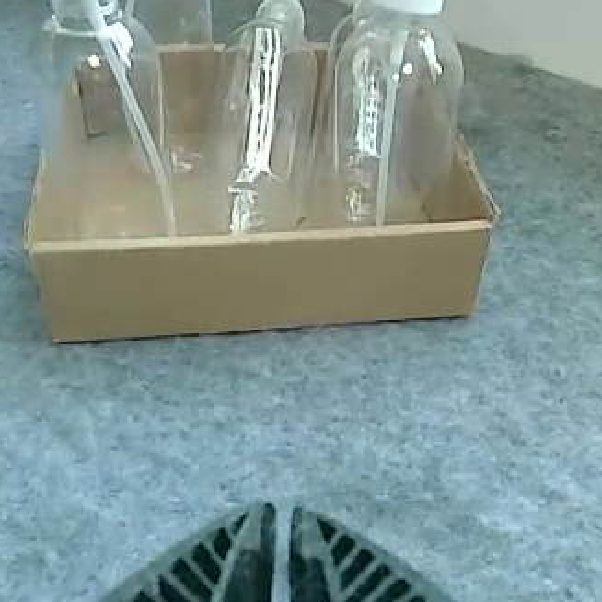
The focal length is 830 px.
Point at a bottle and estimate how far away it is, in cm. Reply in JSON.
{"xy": [400, 69], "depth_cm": 26.7}
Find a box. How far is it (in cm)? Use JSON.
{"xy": [105, 289], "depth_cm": 27.0}
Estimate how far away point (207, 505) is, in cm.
24.1
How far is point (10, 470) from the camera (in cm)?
24.7
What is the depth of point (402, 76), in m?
0.268
